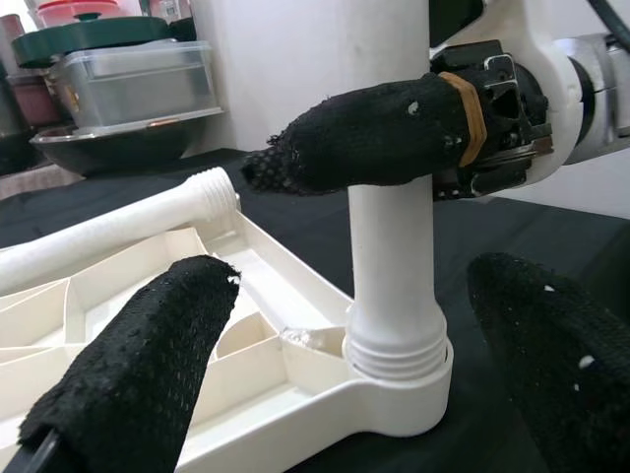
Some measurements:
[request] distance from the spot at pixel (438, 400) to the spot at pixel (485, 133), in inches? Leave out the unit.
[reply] 5.4
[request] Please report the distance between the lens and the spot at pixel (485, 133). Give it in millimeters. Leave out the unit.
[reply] 126
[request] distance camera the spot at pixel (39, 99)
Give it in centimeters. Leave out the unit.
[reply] 98.7
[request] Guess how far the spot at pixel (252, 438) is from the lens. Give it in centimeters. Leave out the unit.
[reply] 17.7
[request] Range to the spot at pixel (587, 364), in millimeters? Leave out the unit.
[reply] 63
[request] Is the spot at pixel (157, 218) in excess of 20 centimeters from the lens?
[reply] Yes.
